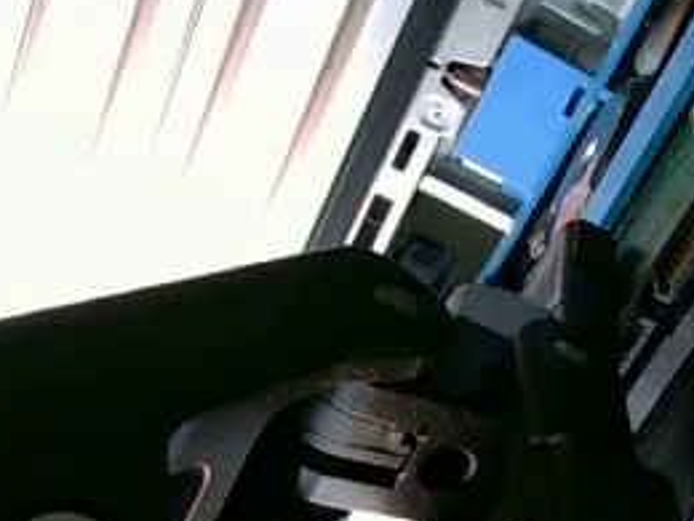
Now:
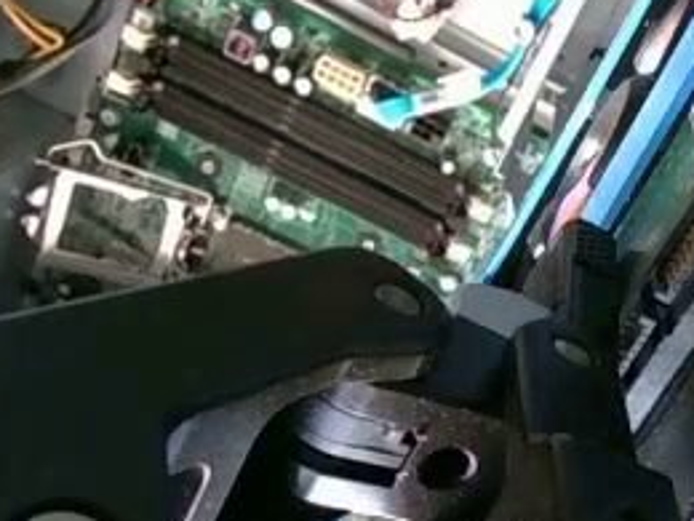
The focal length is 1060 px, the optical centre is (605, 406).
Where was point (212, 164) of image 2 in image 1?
hidden
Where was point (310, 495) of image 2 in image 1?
on the gripper
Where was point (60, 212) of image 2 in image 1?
hidden
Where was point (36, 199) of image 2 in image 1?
hidden
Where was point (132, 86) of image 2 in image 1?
hidden
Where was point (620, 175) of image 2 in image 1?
moved
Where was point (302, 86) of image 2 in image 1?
out of view
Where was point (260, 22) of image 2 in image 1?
out of view
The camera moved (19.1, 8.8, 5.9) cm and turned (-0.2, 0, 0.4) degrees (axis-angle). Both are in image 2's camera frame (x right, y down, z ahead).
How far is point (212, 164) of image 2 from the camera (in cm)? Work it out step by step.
Match in image 1: hidden, so can't triangulate
Estimated depth ≈ 45.2 cm
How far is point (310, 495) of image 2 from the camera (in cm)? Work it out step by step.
Match in image 1: it moves with the camera, so can't triangulate
Estimated depth ≈ 11.0 cm
